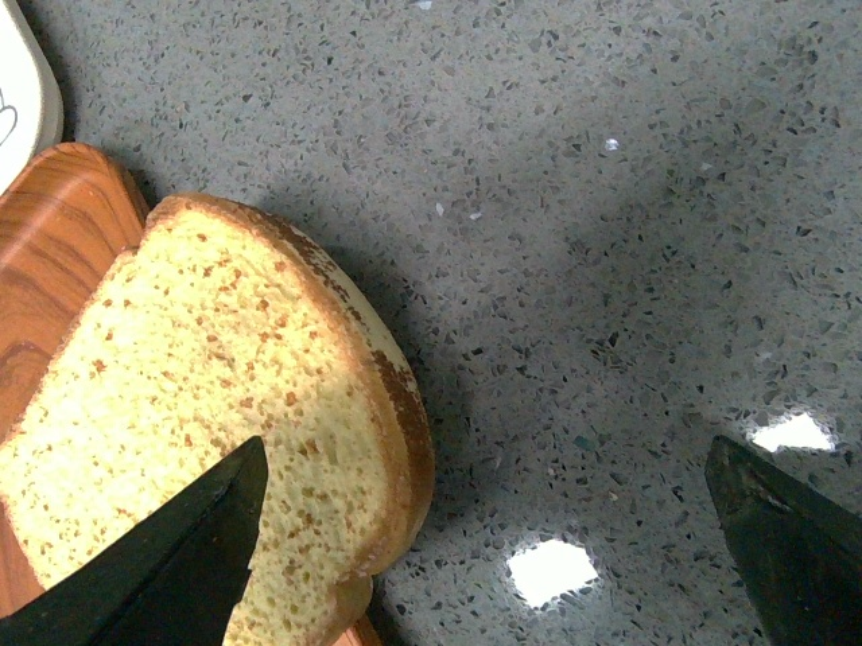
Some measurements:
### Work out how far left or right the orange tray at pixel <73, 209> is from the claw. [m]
0.137 meters to the left

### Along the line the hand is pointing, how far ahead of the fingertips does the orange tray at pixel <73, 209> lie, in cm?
11.1 centimeters

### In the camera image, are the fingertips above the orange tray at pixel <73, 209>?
no

